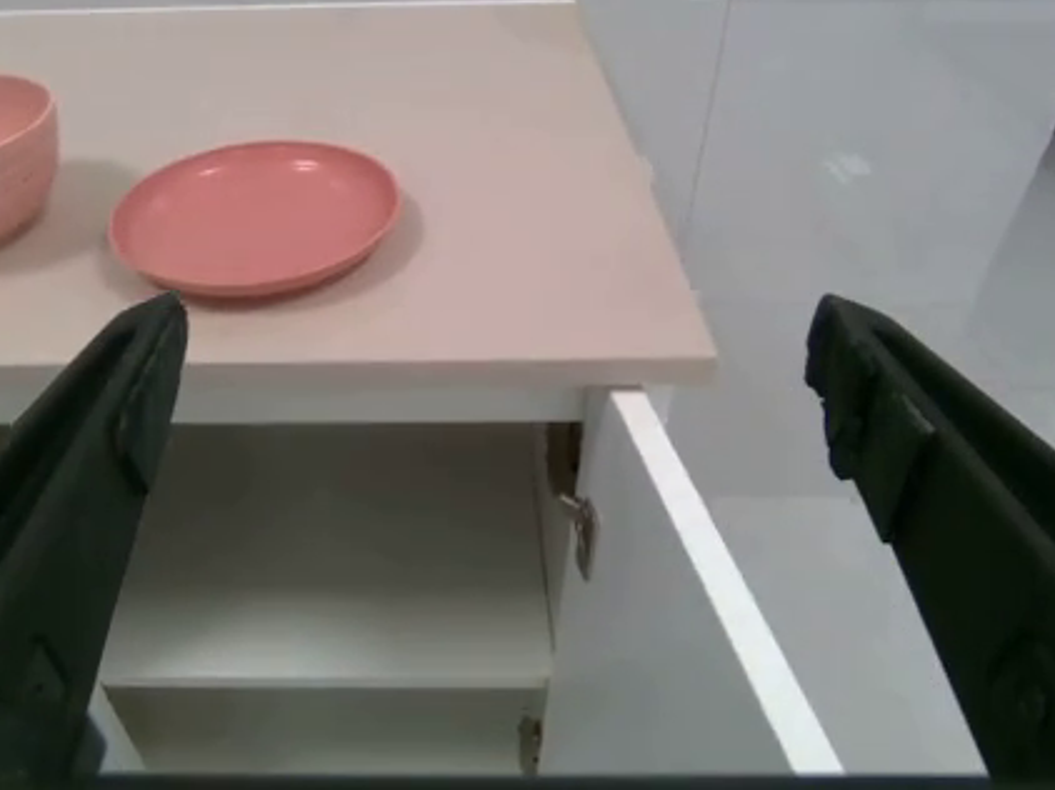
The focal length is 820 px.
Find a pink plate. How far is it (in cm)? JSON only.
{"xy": [258, 216], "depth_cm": 51.2}
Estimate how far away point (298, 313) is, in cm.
43.8
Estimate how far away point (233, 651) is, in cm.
67.5
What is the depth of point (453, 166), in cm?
56.1
